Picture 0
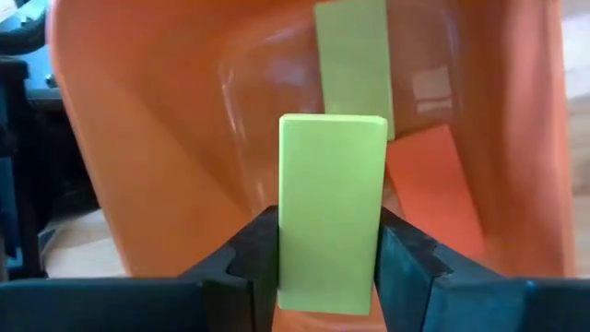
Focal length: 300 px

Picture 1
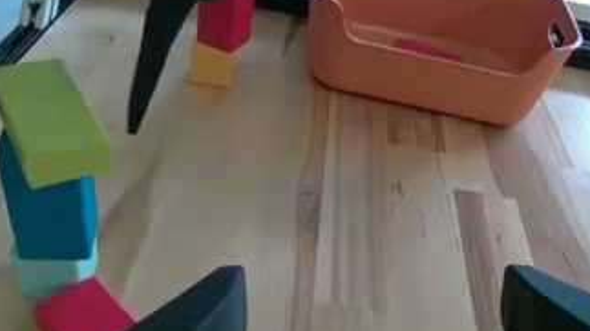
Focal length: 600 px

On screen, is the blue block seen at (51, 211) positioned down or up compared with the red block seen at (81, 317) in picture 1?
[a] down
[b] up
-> b
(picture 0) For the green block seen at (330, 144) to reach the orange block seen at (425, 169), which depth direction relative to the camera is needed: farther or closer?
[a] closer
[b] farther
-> b
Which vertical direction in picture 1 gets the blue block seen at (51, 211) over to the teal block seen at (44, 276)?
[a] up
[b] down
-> b
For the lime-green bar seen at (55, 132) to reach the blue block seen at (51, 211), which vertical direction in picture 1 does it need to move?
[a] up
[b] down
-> b
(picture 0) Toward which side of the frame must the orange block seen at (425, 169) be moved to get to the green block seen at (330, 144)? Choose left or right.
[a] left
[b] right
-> a
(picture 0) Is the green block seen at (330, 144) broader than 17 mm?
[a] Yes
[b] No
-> a
